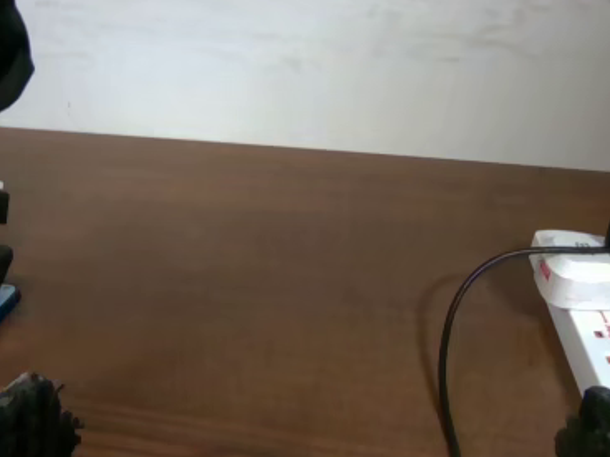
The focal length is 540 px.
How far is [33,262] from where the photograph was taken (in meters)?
0.42

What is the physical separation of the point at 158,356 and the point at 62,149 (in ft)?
1.20

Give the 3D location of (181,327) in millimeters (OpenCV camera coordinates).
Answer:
(-81, 65, 360)

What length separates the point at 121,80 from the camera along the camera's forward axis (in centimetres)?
61.0

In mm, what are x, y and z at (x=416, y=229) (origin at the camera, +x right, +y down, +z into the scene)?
(100, 0, 476)

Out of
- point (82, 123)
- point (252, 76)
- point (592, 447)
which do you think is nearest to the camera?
point (592, 447)

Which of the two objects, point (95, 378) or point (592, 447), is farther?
point (95, 378)

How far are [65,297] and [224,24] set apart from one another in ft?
1.09

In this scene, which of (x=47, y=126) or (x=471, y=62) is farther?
(x=47, y=126)

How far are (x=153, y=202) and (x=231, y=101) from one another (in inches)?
6.61

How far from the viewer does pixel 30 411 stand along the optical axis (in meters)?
0.09

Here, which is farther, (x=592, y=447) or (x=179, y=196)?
(x=179, y=196)

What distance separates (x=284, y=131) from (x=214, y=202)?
0.15m

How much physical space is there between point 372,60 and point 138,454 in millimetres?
441

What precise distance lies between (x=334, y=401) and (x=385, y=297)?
10.5 centimetres

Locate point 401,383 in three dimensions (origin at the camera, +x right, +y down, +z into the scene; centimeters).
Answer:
(5.8, 9.2, 32.2)

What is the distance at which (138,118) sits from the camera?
633mm

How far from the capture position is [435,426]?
296 mm

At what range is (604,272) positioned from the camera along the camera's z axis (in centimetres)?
34.0

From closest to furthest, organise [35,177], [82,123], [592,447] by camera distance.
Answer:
[592,447] < [35,177] < [82,123]

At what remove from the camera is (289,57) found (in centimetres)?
57.4

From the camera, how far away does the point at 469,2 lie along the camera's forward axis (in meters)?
0.53

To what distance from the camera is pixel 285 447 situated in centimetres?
28.3
